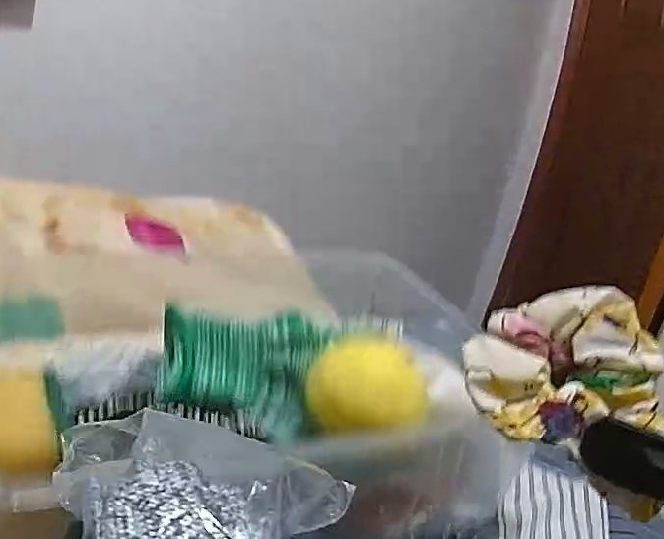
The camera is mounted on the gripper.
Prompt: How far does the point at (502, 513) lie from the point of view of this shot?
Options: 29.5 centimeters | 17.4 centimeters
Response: 29.5 centimeters

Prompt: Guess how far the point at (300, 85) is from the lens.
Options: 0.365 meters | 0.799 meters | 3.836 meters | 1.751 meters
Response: 1.751 meters

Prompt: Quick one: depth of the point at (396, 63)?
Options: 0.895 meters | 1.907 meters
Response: 1.907 meters

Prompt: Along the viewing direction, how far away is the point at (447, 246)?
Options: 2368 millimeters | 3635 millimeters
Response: 2368 millimeters

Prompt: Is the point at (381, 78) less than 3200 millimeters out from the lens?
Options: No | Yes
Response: Yes

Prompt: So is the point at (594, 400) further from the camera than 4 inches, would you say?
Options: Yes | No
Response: Yes

